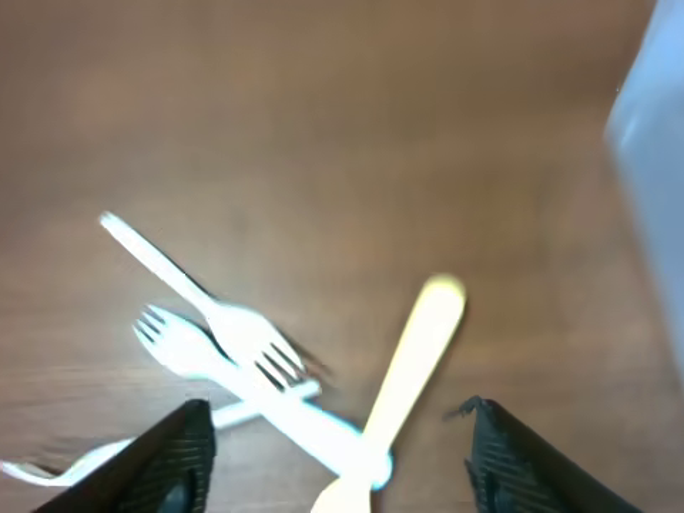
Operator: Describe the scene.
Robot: Several pale forks and a yellowish-handled utensil lie overlapping on a brown surface. Two dark gripper fingers reach in from the bottom edge, and a smooth pale bluish object shows at the right. The picture is somewhat blurry.
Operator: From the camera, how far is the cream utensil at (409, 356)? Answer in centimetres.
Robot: The camera is 23.2 cm from the cream utensil at (409, 356).
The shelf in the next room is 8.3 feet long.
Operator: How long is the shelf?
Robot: 8.3 feet long
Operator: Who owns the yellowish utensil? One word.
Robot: Unknown
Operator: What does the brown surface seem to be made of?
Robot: It seems to be made of wood.
